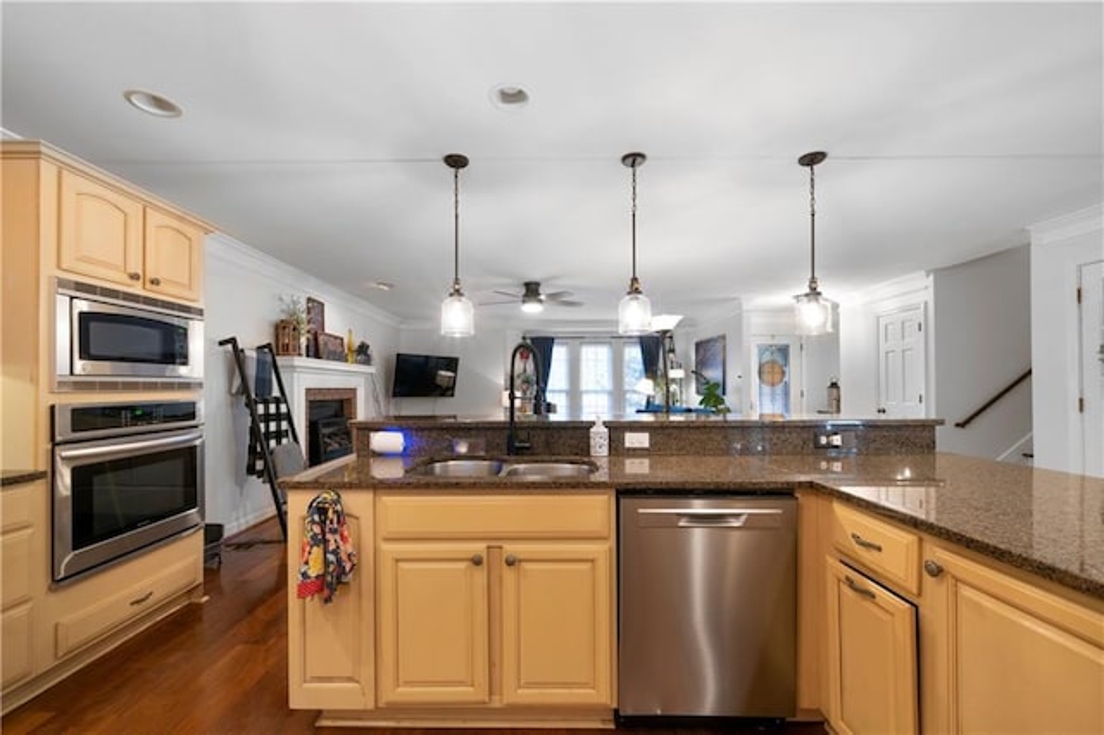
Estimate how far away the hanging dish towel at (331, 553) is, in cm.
162.6
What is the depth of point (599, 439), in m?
2.23
